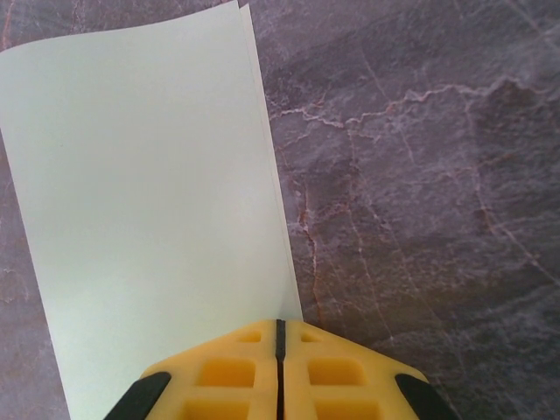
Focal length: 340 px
Seen from the camera, the point at (84, 150) lies at a depth of 120 mm.
The direct distance between the point at (495, 133) and the point at (299, 253) works out to 50 mm.
Of the point at (4, 241) and the point at (451, 35), the more distant from the viewpoint is the point at (4, 241).
